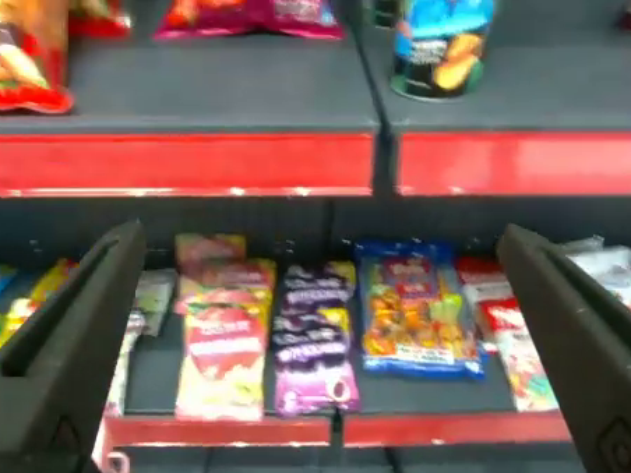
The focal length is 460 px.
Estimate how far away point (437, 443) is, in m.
0.613
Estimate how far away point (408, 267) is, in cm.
71.7
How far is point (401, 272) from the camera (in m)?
0.710
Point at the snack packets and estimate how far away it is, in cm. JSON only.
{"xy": [317, 335], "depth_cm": 65.8}
